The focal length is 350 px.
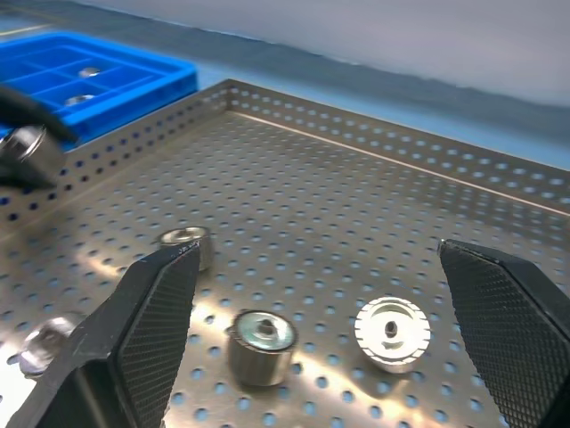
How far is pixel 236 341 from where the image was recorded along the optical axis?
17.8 centimetres

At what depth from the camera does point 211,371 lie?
7.79 inches

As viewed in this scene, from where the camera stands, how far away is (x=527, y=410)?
0.066 meters

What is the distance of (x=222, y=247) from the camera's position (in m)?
0.272

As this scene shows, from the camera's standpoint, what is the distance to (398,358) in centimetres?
18.9

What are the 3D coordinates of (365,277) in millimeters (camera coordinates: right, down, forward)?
(62, 45, 258)

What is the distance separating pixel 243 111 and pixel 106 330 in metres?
0.414

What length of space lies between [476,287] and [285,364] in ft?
0.402

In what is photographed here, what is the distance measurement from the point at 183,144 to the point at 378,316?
28.2 cm

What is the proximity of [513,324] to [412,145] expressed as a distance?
324 mm

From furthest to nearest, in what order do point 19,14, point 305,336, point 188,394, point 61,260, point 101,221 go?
point 19,14
point 101,221
point 61,260
point 305,336
point 188,394

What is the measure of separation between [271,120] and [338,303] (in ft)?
0.878

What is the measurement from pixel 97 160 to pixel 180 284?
0.917ft

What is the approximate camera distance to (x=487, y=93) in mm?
528

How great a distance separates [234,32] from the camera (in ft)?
2.296

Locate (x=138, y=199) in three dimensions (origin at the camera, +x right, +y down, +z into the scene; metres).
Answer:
(-0.128, -0.015, 0.311)

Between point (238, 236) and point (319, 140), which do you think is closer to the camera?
point (238, 236)

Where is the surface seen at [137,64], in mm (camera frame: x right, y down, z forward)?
(-182, -193, 438)

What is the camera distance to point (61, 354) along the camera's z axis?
0.058m

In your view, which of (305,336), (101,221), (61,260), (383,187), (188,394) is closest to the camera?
(188,394)

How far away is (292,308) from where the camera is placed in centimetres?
23.3

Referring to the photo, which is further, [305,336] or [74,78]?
[74,78]
